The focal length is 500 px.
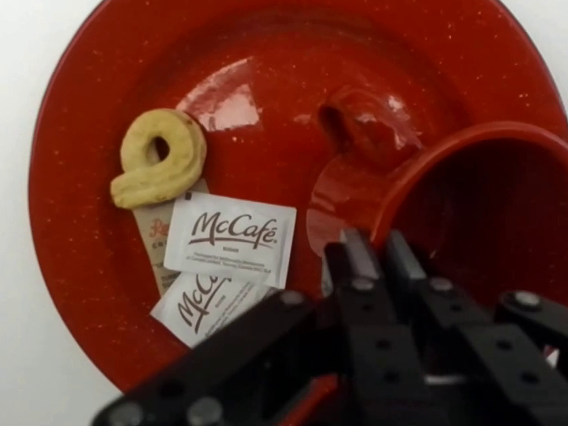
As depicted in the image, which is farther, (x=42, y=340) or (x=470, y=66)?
(x=42, y=340)

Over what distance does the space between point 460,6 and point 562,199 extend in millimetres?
101

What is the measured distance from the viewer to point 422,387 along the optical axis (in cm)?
8.7

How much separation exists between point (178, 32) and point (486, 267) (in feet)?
0.593

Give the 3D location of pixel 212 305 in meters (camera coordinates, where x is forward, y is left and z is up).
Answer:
(0.265, 0.038, -0.049)

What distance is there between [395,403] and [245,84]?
198 mm

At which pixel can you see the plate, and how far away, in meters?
[78,170], 0.255 meters

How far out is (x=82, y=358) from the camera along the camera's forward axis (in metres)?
0.284

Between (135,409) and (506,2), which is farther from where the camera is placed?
(506,2)

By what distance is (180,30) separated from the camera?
24.1cm

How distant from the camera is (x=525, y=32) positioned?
0.720 ft

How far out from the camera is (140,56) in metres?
0.244

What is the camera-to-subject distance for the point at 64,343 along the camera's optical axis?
28.3 cm

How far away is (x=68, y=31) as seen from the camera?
0.252 meters

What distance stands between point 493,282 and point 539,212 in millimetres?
39

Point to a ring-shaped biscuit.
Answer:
(163, 160)

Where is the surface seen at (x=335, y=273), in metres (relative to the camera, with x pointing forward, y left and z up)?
(0.147, -0.015, -0.018)

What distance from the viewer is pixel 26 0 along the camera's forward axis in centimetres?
25.0

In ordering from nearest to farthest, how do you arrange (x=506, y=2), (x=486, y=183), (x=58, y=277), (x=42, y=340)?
1. (x=486, y=183)
2. (x=506, y=2)
3. (x=58, y=277)
4. (x=42, y=340)

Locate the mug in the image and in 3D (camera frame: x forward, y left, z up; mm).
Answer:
[510,217], at (204, -92, -2)
